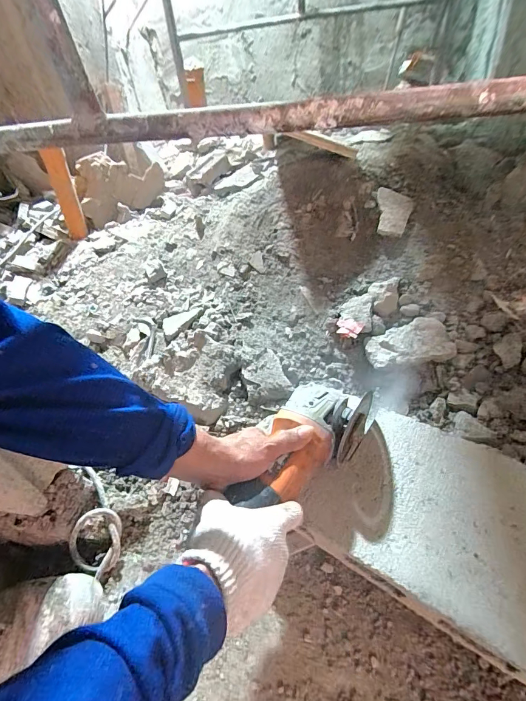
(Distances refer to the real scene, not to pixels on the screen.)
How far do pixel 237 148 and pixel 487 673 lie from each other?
2206 mm

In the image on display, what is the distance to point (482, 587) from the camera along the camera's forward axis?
1.228 ft

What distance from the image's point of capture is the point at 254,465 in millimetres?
400

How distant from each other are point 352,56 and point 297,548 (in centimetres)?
266.8

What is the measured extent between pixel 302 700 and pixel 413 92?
61.4 centimetres

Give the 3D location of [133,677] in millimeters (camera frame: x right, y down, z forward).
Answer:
(-75, 188, 216)

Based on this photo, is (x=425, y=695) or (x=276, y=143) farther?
(x=276, y=143)

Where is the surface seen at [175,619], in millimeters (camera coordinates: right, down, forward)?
(-58, 178, 248)

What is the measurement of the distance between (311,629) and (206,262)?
775 mm

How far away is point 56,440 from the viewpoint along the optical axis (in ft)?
0.934

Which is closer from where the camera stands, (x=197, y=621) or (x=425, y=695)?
(x=197, y=621)

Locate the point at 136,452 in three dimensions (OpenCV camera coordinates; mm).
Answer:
(-110, 88, 325)

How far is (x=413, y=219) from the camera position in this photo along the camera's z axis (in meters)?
0.794

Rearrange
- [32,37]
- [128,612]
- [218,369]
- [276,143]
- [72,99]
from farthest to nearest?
[276,143] > [32,37] > [218,369] > [72,99] > [128,612]

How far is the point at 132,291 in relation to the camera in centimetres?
95.6

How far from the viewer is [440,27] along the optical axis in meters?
1.767

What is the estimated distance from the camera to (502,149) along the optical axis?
944 mm

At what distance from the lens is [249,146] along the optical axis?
1.944m

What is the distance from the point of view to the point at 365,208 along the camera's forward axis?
2.709ft

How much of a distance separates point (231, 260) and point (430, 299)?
0.461 m

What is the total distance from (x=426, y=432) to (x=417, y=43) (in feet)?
7.613

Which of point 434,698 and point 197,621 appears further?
point 434,698

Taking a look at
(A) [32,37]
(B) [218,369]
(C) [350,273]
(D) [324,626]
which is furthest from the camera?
(A) [32,37]
